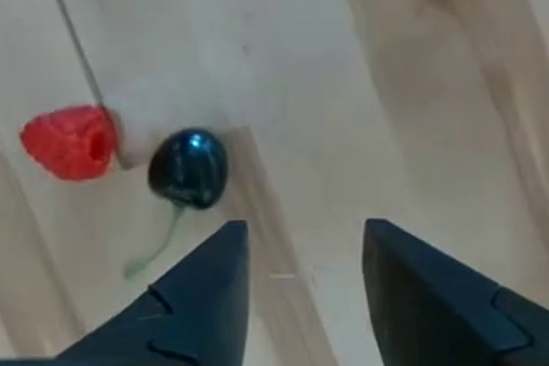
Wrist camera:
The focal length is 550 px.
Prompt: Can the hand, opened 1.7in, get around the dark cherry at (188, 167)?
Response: yes

